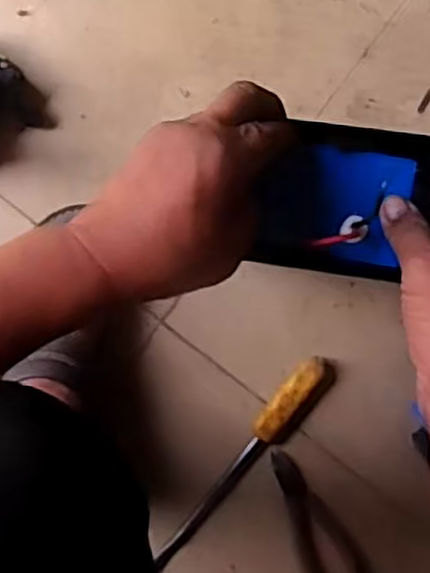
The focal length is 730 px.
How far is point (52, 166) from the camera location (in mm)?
736

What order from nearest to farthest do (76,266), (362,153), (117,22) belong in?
1. (76,266)
2. (362,153)
3. (117,22)

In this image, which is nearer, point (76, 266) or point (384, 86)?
point (76, 266)

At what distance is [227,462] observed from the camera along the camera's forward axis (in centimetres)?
74.1

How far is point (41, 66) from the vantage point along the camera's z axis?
73.0 cm

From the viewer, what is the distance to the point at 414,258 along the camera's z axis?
16.09 inches

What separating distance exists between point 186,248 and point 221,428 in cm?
39.9

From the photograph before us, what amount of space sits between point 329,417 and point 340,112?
30.6cm

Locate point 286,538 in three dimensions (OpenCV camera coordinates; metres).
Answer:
(0.068, 0.241, 0.748)

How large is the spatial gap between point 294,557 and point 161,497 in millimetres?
141

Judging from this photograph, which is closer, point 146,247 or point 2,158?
point 146,247

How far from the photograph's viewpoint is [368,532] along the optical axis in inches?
29.32

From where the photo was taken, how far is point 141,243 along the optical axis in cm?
36.9

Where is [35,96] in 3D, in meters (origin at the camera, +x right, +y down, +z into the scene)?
(-0.187, -0.197, 0.728)

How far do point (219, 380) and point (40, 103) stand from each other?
13.30 inches

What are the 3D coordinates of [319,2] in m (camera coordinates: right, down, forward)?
(0.109, -0.295, 0.728)

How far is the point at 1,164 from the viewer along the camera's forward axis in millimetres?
731

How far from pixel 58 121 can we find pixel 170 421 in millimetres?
324

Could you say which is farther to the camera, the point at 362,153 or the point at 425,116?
the point at 425,116

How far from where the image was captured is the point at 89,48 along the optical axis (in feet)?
2.387

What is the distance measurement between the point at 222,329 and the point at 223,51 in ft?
0.940

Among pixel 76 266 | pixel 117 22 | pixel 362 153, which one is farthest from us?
pixel 117 22

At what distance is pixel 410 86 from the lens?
0.733 meters
